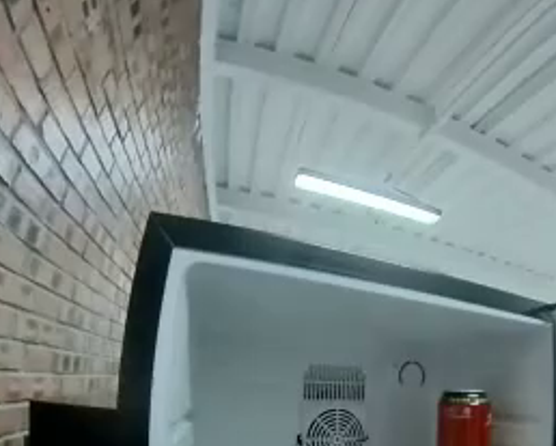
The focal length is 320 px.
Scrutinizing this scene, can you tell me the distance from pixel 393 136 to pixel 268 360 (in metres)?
2.156

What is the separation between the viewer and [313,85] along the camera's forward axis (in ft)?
6.275

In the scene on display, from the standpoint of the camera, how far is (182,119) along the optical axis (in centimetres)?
157.2

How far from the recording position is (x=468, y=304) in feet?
0.812

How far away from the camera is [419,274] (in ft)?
0.815

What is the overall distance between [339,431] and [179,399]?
0.781ft

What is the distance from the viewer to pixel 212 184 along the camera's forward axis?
8.539 ft

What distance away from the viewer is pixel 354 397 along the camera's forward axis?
15.10 inches

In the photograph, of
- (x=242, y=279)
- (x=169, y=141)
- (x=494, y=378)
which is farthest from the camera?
(x=169, y=141)

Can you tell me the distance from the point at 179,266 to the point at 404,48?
1.875 metres

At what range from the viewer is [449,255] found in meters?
3.329

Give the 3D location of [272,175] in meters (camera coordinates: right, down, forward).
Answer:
(-0.048, -0.393, 2.944)

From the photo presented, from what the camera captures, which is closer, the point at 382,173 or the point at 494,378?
the point at 494,378

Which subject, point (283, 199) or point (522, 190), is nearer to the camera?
point (522, 190)

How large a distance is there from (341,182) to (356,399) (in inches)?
77.68

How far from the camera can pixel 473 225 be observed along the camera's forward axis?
282.4 centimetres

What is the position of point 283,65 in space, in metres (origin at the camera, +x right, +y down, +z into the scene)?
(-0.008, -0.868, 1.922)

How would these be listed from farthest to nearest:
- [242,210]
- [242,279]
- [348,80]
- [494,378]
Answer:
[242,210]
[348,80]
[494,378]
[242,279]

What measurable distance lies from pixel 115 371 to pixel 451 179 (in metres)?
2.454

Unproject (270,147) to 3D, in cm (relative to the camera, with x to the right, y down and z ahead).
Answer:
(-6.4, -55.6, 262.9)

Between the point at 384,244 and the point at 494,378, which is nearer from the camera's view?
the point at 494,378

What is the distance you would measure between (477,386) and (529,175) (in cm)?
227.2

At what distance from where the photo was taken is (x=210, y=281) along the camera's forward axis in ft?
0.795
